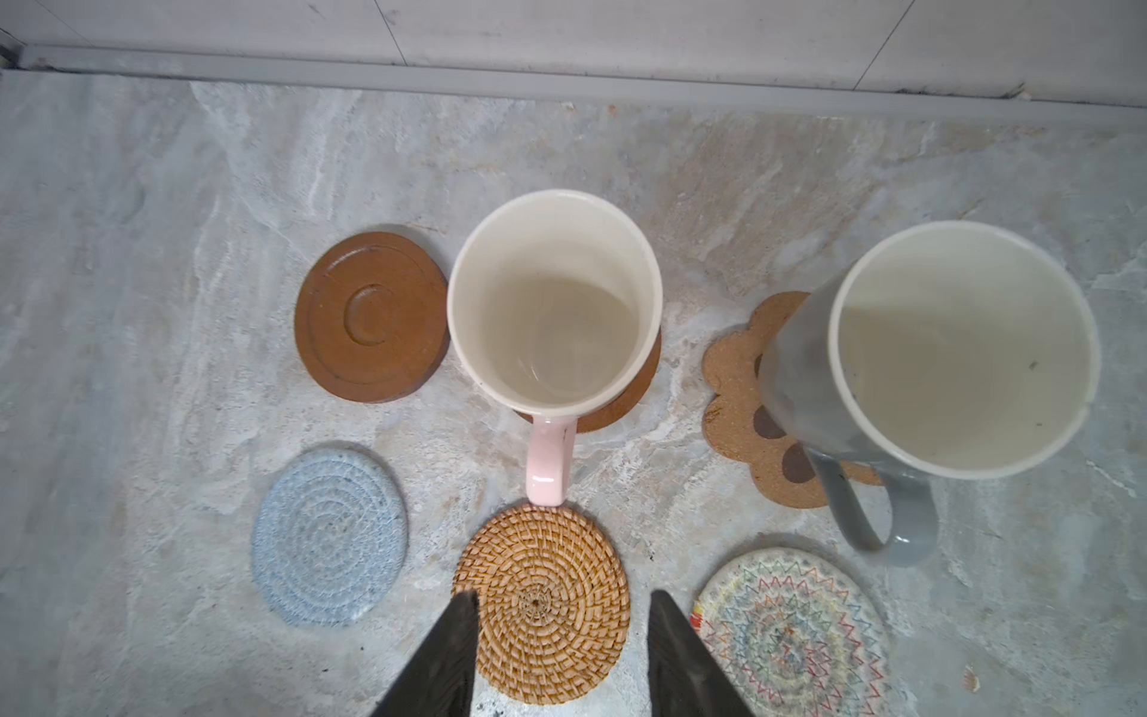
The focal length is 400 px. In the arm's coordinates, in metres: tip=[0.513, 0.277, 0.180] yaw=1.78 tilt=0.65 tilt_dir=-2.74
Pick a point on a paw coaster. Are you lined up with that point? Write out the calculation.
Paw coaster: at (733, 371)
Going straight down, the gripper lands at: (583, 521)
Error right in the image ≈ 0.091 m
Error up in the image ≈ 0.083 m
Image right, in the arm's axes = (cos(yaw), sin(yaw)) = (cos(1.78), sin(1.78)) = (-0.208, 0.978)
Image up, in the arm's axes = (-sin(yaw), cos(yaw)) = (-0.978, -0.208)
Move = error right × image right + error up × image up = 0.091 × (-0.208, 0.978) + 0.083 × (-0.978, -0.208) = (-0.100, 0.072) m
New position = tip + move = (0.513, 0.277) + (-0.100, 0.072) = (0.413, 0.349) m
Distance to move = √((-0.100)² + 0.072²) = 0.123 m
Lined up (within 0.02 m)? 0.123 ≥ 0.02, so no
